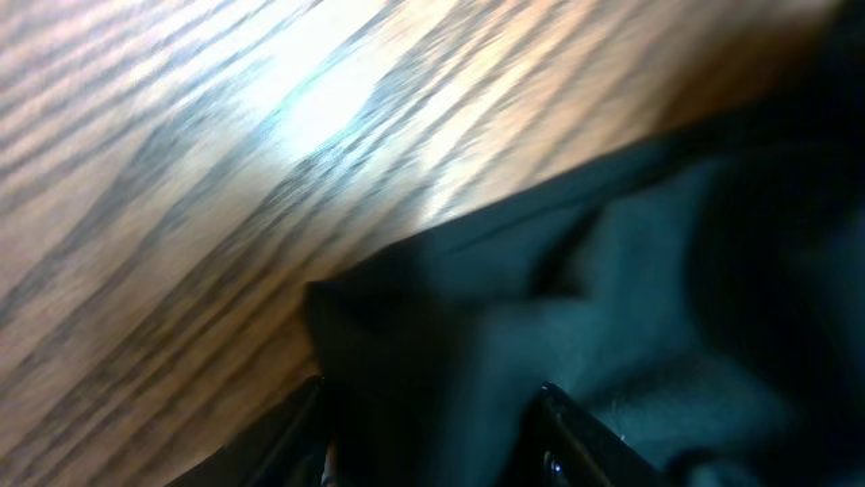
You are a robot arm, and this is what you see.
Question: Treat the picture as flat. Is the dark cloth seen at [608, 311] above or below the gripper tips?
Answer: above

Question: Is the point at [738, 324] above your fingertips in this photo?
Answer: yes

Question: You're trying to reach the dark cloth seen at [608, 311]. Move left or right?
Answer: right

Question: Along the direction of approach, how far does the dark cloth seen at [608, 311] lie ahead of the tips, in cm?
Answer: 2.5 centimetres

